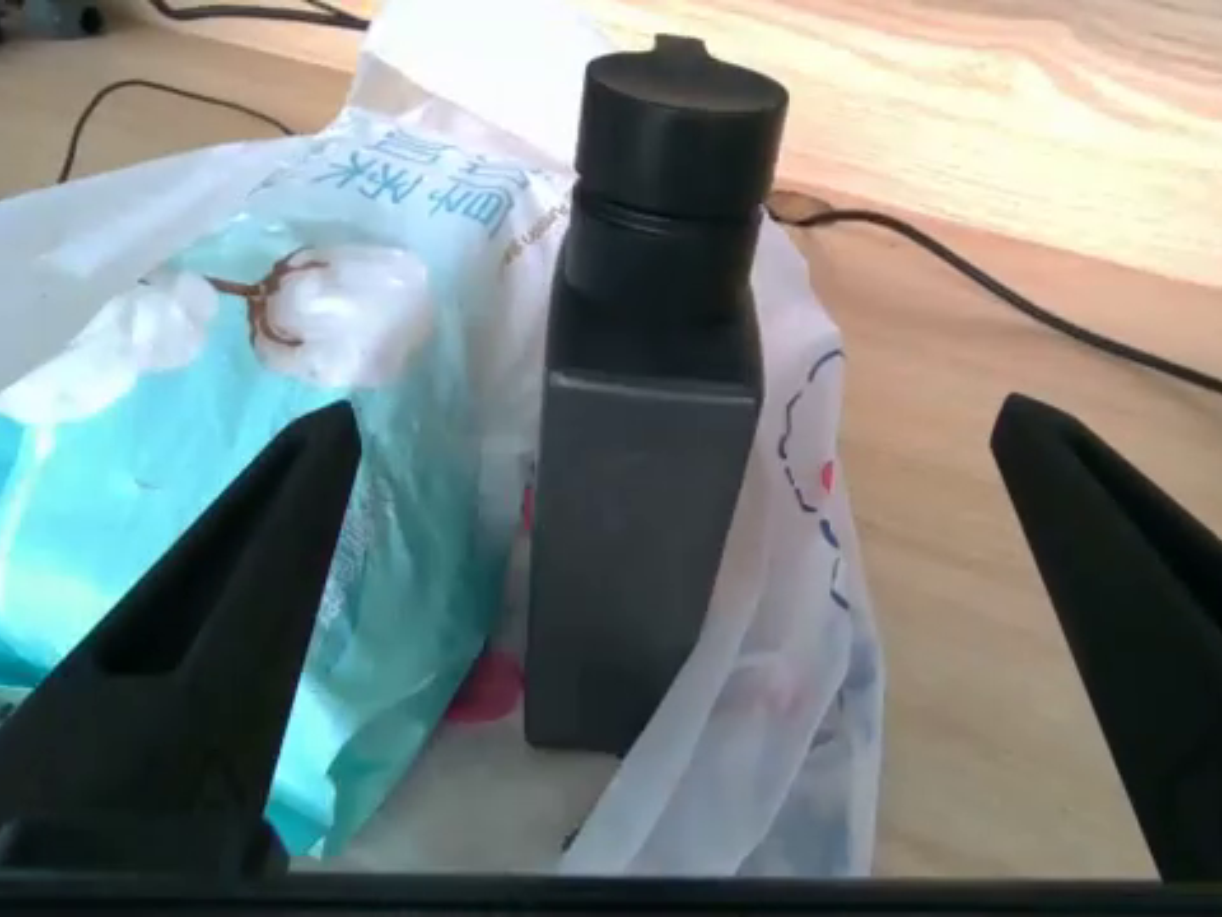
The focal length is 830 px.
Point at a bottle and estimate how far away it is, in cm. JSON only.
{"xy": [640, 510], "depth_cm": 13.3}
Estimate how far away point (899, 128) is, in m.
0.468
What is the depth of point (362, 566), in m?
0.140
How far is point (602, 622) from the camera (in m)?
0.150
